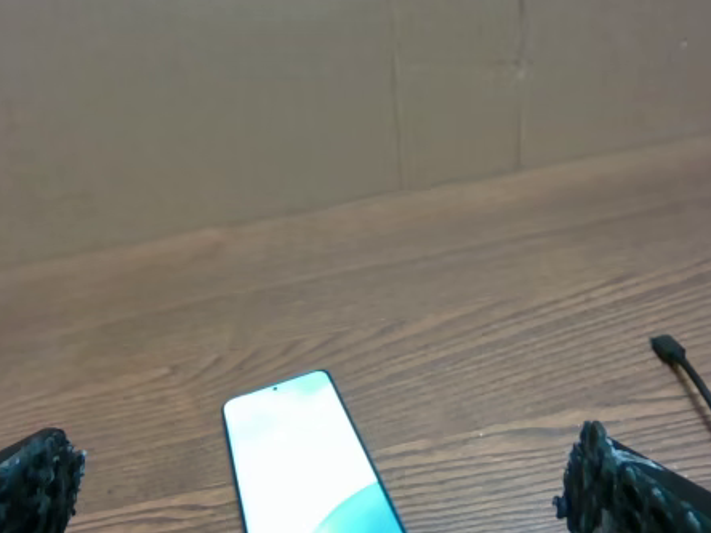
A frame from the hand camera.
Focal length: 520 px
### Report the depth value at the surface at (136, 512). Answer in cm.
Approximately 28.6 cm.

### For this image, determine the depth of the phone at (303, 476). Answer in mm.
Roughly 283 mm from the viewpoint.

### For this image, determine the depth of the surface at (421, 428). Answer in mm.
It's roughly 317 mm from the lens.

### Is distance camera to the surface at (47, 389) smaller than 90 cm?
yep

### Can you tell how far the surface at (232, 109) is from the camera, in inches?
Maybe 22.2 in.

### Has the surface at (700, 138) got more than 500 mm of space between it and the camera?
yep

